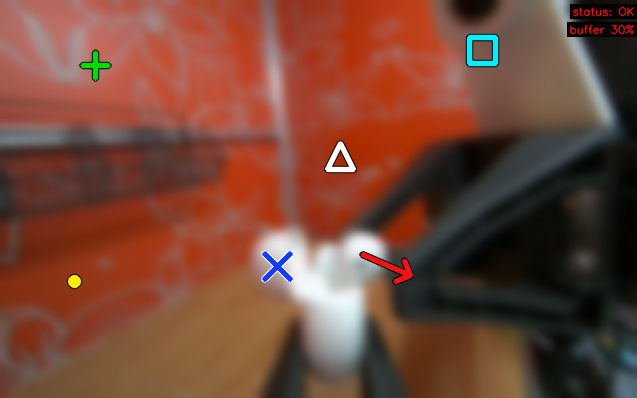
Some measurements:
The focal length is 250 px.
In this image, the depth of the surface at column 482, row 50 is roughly 105 millimetres.
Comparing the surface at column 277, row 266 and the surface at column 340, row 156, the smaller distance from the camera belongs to the surface at column 277, row 266.
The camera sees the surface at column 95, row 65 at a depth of 539 millimetres.
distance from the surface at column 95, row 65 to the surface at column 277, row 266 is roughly 703 millimetres
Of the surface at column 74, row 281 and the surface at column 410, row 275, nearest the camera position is the surface at column 410, row 275.
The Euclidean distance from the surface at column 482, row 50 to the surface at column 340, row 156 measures 781 millimetres.
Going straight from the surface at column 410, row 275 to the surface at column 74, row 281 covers 708 millimetres.
